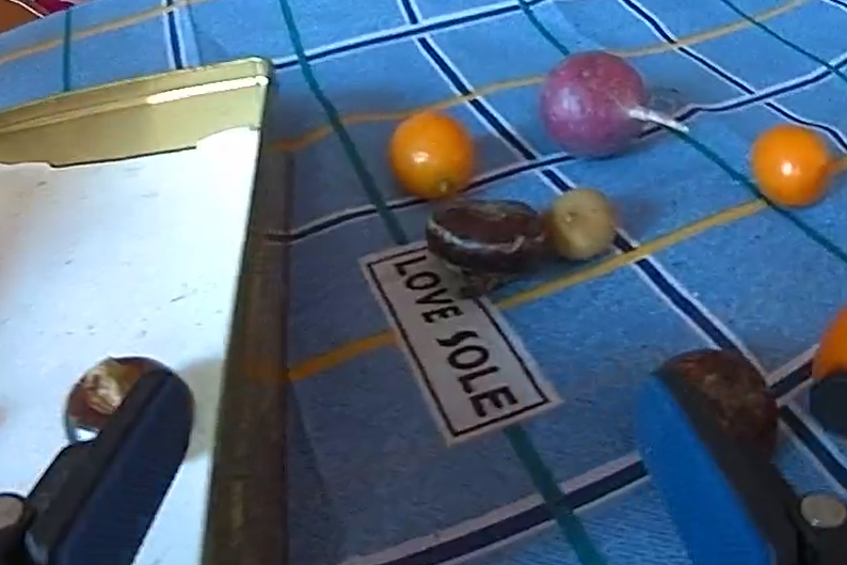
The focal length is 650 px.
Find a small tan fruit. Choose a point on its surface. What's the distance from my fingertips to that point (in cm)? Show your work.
Where the fingertips would meet: at (408, 373), depth ≈ 13.1 cm
Small tan fruit: at (578, 221), depth ≈ 22.7 cm
Ahead = object depth − fingertip depth = 22.7 − 13.1 = 9.6 cm
Right of the fingertips ≈ 6.1 cm
Down from the fingertips ≈ -2.8 cm
Straight-line distance = √(ahead² + right² + down²) = √(9.6² + 6.1² + (-2.8)²) = 11.7 cm
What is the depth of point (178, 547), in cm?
14.5
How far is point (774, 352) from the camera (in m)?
0.185
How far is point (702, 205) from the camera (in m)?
0.256
